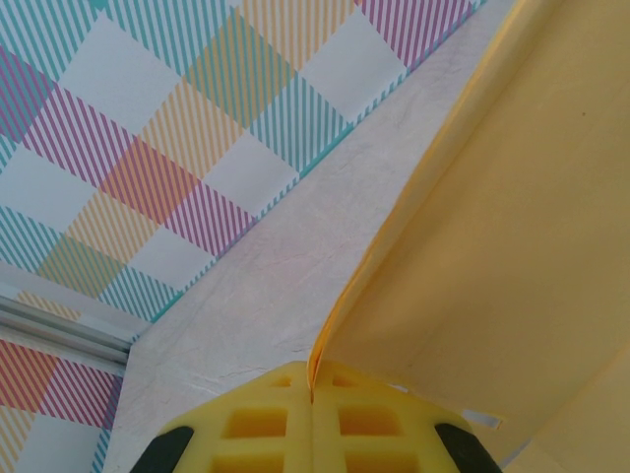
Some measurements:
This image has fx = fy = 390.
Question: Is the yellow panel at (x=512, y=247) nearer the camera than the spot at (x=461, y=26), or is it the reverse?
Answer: The yellow panel at (x=512, y=247).

